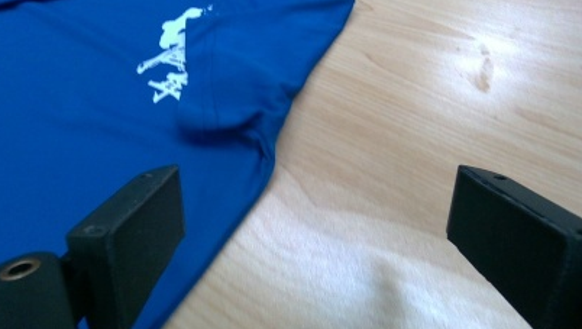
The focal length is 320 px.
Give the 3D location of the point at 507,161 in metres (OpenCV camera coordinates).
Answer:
(0.110, -0.001, 0.160)

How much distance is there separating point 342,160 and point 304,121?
32mm

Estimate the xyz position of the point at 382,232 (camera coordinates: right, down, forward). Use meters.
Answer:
(0.041, 0.031, 0.142)

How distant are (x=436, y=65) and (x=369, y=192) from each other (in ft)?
0.339

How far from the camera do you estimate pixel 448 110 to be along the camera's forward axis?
0.179m

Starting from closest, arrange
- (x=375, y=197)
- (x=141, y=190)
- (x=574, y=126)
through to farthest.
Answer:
(x=141, y=190) → (x=375, y=197) → (x=574, y=126)

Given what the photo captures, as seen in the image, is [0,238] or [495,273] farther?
[0,238]

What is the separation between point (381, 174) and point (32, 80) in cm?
22.0

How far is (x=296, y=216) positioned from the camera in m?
0.147

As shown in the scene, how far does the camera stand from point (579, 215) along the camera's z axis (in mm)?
144

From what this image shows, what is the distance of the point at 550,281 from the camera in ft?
0.204

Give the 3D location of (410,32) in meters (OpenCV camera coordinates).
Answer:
(0.082, -0.091, 0.216)

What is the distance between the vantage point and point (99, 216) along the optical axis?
64mm

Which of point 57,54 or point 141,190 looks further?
point 57,54

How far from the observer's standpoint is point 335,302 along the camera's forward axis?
5.00 inches

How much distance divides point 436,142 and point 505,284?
10.6 cm

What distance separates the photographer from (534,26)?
217 mm

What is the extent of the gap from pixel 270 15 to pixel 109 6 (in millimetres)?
127

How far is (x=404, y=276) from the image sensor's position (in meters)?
0.132

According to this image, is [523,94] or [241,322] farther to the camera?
[523,94]

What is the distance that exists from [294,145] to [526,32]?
183 mm

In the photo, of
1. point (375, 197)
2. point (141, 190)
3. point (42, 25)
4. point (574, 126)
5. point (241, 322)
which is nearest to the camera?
point (141, 190)

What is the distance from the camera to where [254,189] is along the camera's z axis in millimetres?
150
